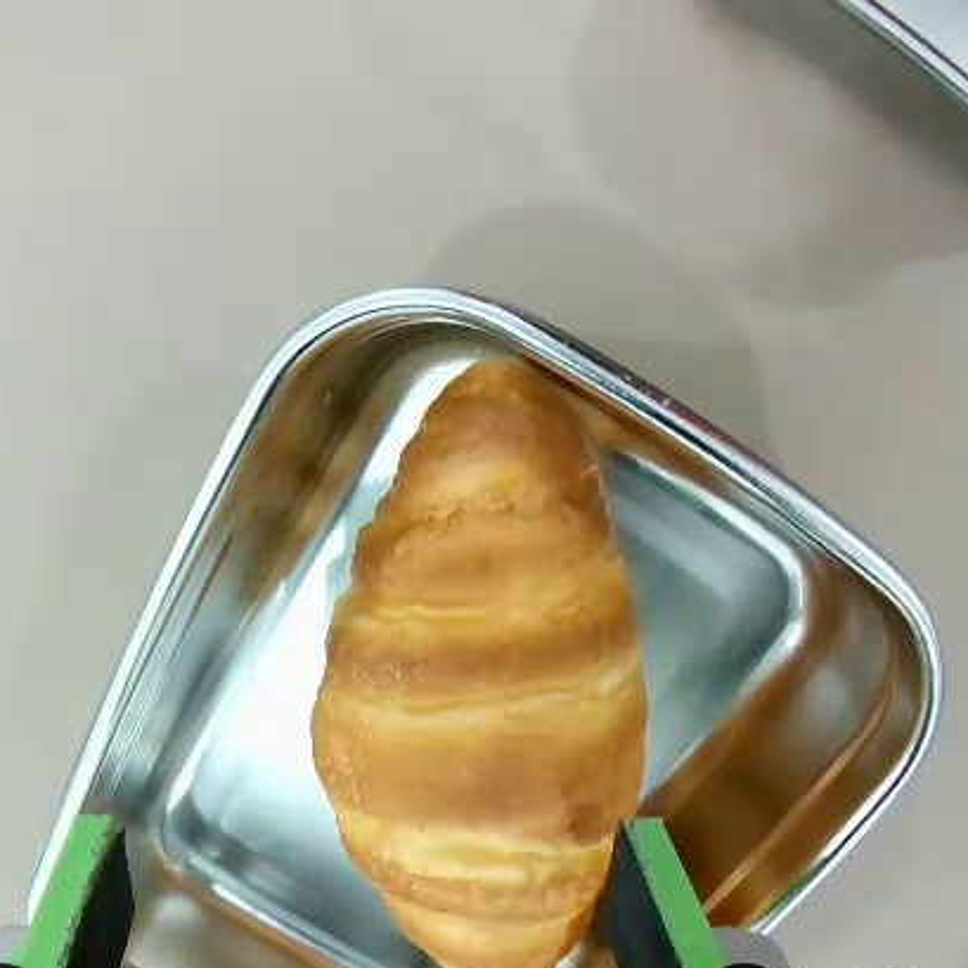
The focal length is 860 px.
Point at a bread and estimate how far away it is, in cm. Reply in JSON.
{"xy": [479, 711], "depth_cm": 14.9}
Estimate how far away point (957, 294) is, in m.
0.14
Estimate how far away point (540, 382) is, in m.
0.15
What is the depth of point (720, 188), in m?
0.15
